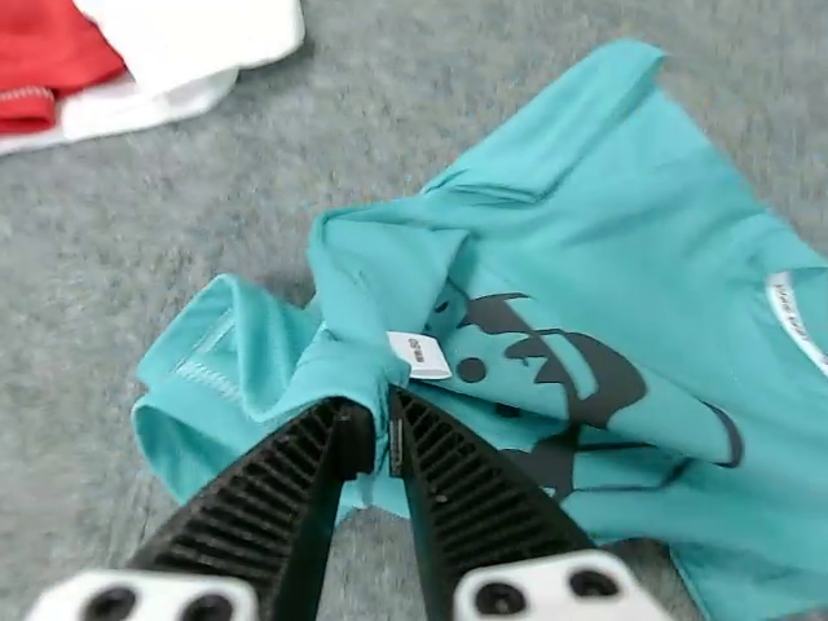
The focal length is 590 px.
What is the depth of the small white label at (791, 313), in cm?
23.1
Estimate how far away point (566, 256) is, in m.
0.228
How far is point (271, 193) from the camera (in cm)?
25.8
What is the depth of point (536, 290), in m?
0.221
